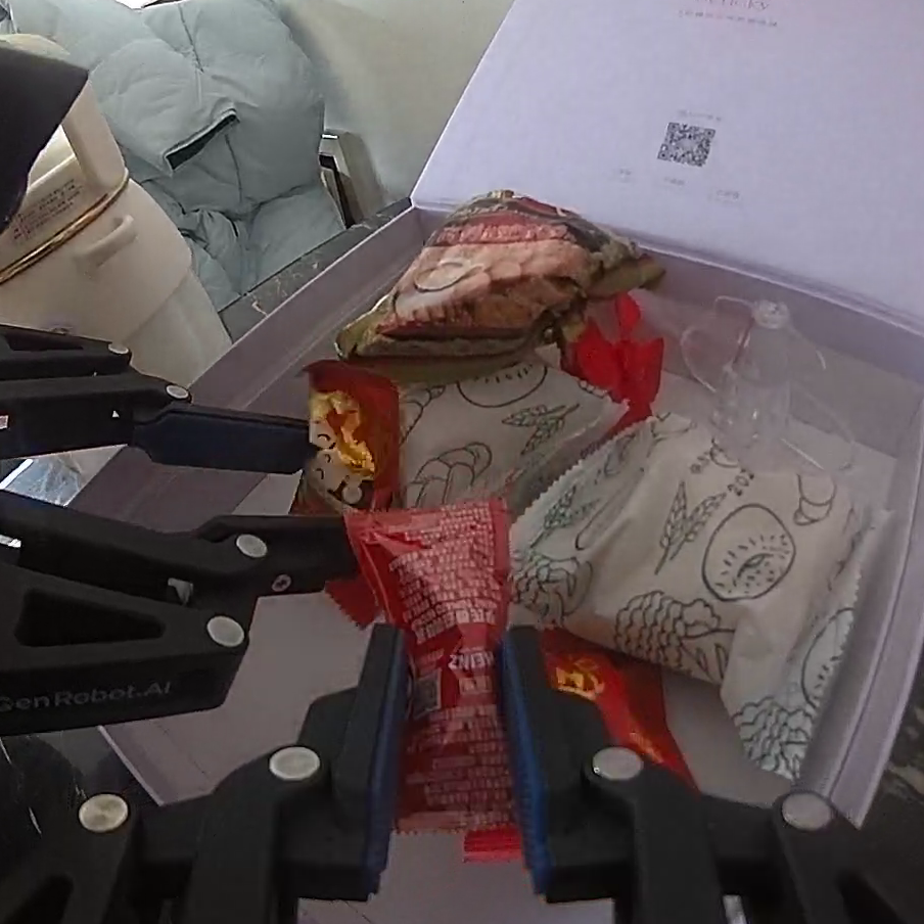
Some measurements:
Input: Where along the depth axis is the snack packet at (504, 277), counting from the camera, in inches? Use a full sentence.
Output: The snack packet at (504, 277) is at a depth of 6in.
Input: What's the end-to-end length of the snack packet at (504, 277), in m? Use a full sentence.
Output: At its longest, the snack packet at (504, 277) measures roughly 0.08m.
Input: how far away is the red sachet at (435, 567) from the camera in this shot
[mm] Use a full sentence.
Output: The estimated depth of the red sachet at (435, 567) from the camera is 136mm.
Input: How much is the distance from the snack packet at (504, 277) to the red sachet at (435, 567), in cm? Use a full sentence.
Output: The distance separating the snack packet at (504, 277) and the red sachet at (435, 567) is roughly 8cm.
